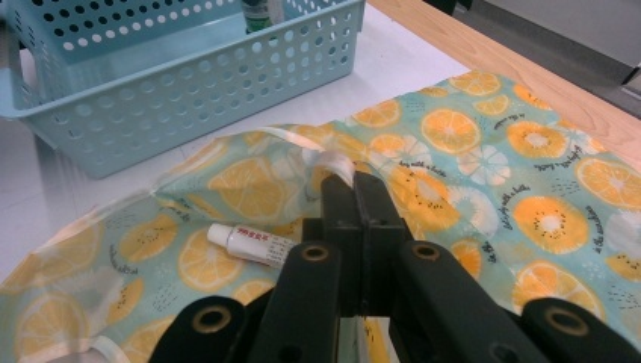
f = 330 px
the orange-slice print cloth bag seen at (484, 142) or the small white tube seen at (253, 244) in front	The small white tube.
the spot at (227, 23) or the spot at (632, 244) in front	The spot at (632, 244).
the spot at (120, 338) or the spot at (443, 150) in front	The spot at (120, 338).
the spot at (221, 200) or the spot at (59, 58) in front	The spot at (221, 200).
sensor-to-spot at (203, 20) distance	41.5 centimeters.
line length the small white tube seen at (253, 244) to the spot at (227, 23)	32.5 centimeters.
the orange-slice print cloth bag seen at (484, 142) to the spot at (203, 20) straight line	36.2 centimeters.
